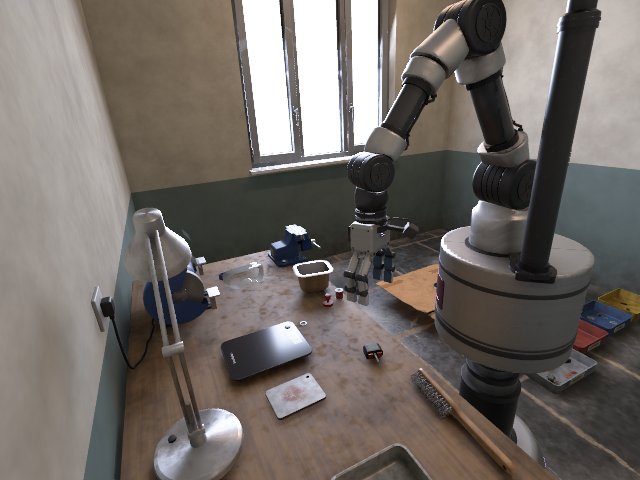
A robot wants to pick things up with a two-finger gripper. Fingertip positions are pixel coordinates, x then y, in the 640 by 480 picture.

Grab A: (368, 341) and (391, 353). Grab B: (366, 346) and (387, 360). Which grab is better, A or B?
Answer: B

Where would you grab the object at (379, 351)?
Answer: [[361, 347], [385, 359]]

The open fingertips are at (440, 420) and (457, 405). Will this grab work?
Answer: Yes

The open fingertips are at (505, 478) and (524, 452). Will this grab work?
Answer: No

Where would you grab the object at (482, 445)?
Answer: [[437, 421], [450, 394]]

